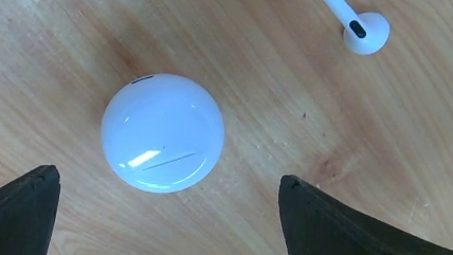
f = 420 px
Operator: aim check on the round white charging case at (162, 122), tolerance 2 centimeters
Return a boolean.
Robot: true
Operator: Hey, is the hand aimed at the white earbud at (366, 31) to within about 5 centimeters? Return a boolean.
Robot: false
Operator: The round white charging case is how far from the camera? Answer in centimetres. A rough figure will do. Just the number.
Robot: 15
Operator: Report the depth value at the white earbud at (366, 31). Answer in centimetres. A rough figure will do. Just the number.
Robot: 15
